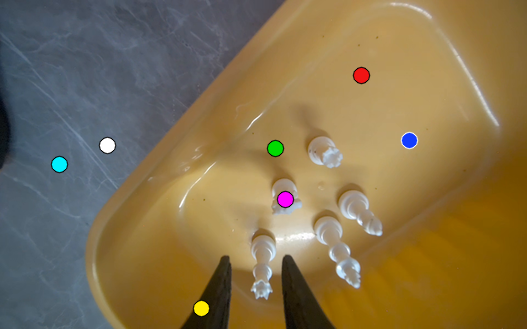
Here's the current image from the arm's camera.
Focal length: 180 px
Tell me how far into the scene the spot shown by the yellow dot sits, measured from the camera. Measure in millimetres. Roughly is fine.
About 63 mm from the camera.
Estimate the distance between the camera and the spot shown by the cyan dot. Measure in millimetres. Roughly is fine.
It's 150 mm away.
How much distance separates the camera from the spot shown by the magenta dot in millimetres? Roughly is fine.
Maybe 117 mm.
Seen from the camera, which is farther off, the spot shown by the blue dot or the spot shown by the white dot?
Probably the spot shown by the white dot.
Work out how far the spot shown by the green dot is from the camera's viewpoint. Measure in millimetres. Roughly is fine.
I'd estimate 131 mm.
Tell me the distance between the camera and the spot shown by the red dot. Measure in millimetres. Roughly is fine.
117 mm from the camera.
